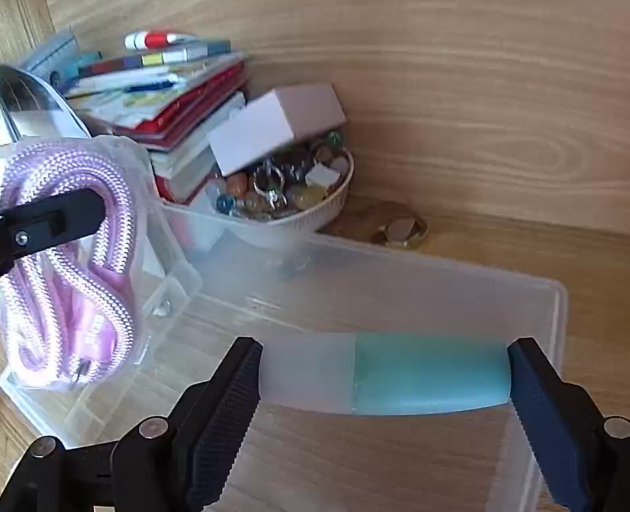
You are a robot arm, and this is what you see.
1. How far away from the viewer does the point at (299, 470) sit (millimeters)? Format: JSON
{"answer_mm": 198}
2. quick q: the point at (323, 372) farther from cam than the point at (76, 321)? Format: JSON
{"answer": false}
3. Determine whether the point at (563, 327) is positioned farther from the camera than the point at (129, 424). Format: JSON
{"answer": false}
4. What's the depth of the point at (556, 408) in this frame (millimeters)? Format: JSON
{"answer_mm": 72}
